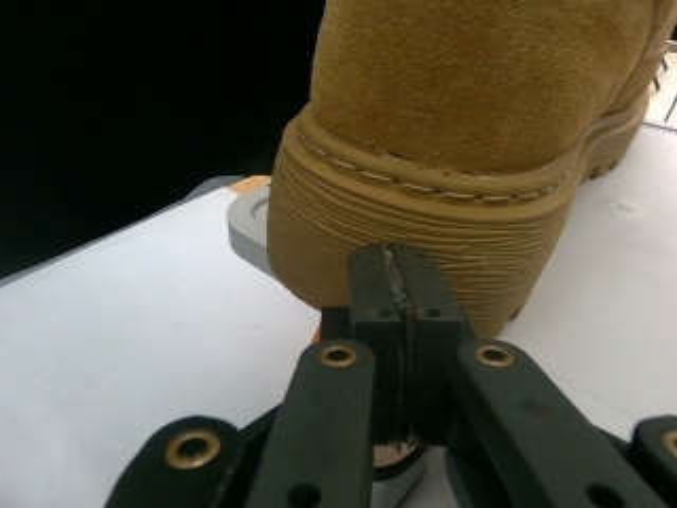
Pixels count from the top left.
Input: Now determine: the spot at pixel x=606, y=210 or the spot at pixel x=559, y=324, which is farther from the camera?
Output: spot at pixel x=606, y=210
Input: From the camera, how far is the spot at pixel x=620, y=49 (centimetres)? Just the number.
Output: 11.2
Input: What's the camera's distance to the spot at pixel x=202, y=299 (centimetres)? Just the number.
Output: 39.2
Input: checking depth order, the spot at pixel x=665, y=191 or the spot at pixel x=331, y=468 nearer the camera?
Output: spot at pixel x=331, y=468
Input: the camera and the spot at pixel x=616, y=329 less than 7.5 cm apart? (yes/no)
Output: no
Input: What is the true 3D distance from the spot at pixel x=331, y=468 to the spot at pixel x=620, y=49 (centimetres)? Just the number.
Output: 11.9
